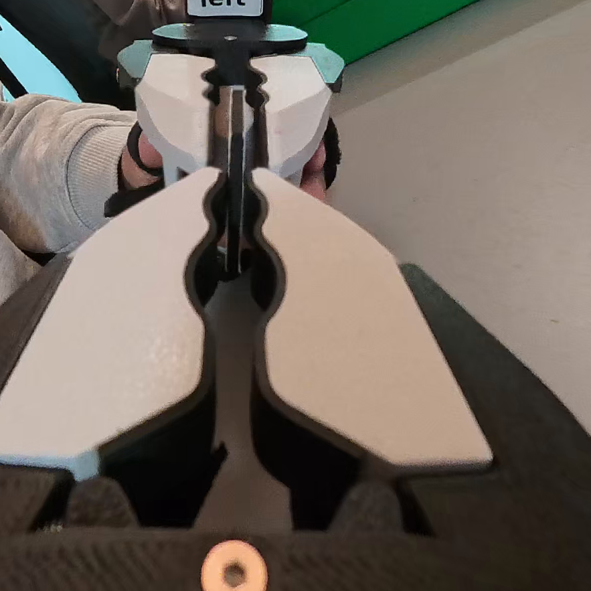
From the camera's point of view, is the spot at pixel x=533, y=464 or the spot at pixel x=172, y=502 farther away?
spot at pixel x=172, y=502
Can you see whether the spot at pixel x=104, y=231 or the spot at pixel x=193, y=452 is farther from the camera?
spot at pixel x=104, y=231
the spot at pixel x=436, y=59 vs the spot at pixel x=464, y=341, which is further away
spot at pixel x=436, y=59
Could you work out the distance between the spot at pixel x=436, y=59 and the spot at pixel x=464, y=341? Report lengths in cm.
34.5
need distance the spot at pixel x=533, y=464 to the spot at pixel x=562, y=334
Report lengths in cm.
13.3
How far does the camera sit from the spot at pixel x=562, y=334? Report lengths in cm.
19.3
